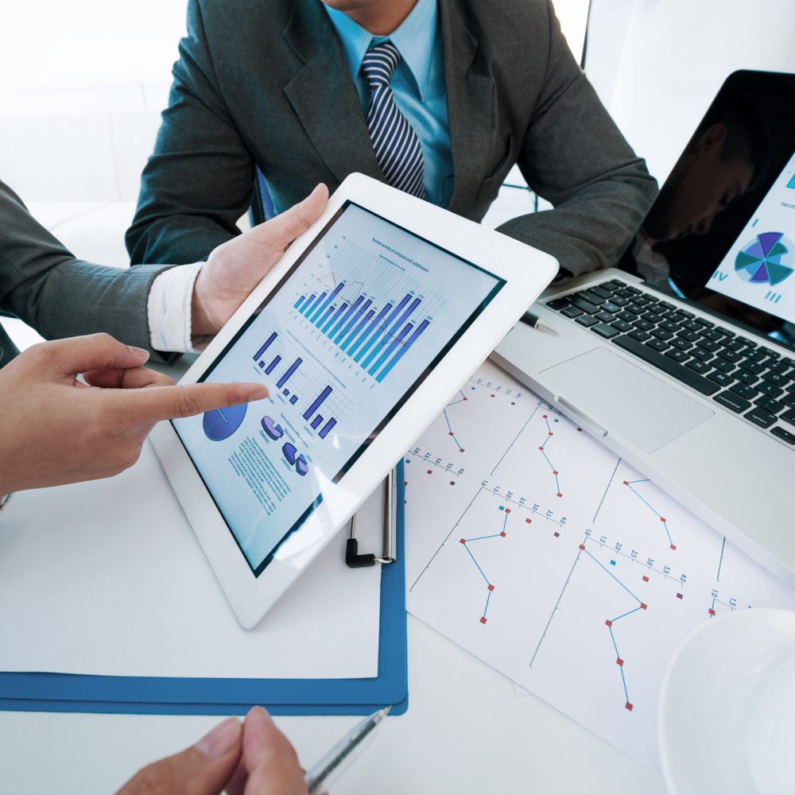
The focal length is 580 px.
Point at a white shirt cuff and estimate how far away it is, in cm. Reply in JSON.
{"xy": [173, 311], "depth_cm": 44.9}
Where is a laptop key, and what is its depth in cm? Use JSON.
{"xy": [665, 363], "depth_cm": 43.2}
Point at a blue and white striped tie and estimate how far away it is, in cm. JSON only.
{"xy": [392, 124], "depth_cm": 62.8}
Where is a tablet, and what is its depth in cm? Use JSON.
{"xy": [339, 378], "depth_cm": 33.3}
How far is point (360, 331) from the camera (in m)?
0.34
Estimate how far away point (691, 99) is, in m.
0.90
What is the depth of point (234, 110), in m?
0.61
